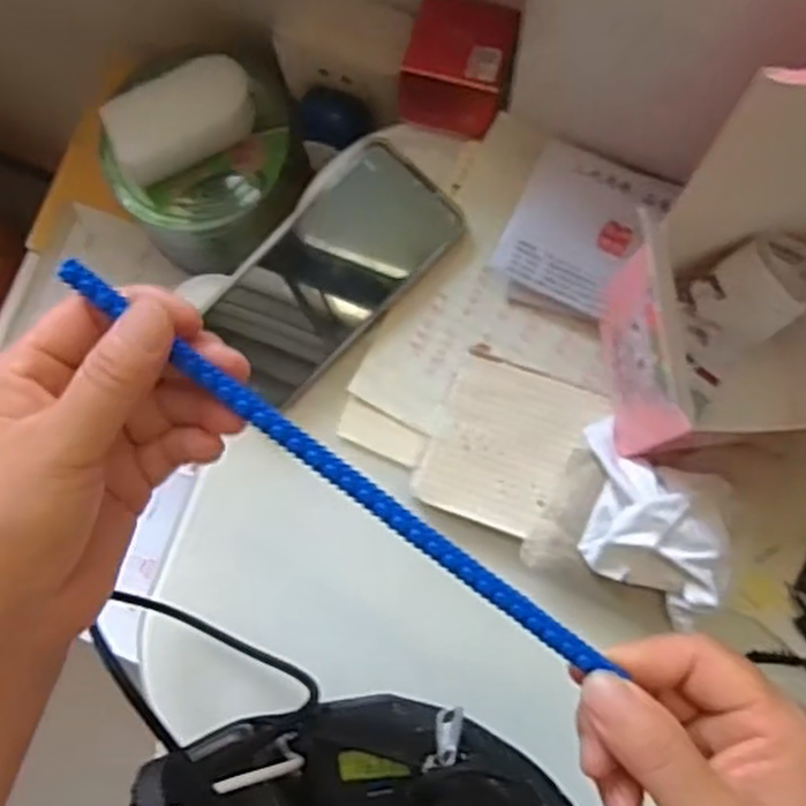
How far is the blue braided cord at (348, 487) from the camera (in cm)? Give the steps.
Edges: (61, 264), (603, 670)
Physical size ≈ 21.8 cm
Size in pixels = √((603 - 61)² + (670 - 264)²) = 677 px
Focal length ≈ 860 px
Depth = focal length × physical size / size in pixels = 860 × 21.8 / 677 = 27.7 cm
